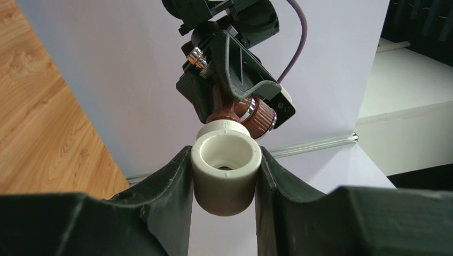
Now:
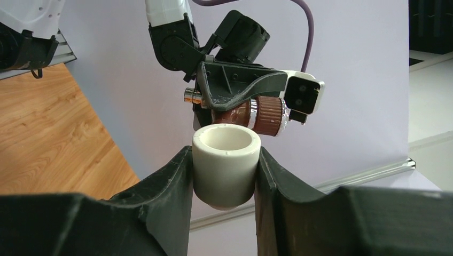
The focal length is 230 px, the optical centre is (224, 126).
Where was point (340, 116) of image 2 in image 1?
[307, 87]
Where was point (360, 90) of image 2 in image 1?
[330, 65]
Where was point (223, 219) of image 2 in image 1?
hidden
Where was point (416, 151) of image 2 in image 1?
[358, 126]
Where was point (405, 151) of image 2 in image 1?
[352, 126]
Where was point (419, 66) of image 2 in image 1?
[377, 51]
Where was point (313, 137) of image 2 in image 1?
hidden
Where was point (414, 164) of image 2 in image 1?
[356, 138]
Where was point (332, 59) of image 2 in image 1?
[312, 28]
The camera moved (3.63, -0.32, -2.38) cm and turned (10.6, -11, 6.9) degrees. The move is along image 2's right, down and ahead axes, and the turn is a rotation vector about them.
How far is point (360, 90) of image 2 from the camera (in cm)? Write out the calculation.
Same point in image 1: (330, 65)
Lens distortion: small
Corrected for the turn = (330, 65) rotated by (-10.6, 11, -6.9) degrees = (377, 89)
Disparity in x = 377 - 360 = 17 px
Pixels from centre = 377 - 224 = 153 px
Depth = (focal length * move right - pixels from centre * move ahead) / disparity = (230 * 3.63 - 153 * (-2.38)) / 17 = (834.9 - (-364.14)) / 17 = 1199.04 / 17 = 70.5 cm
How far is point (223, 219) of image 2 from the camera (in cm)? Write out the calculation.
Same point in image 1: hidden, so can't triangulate
Estimated depth ≈ 91.6 cm
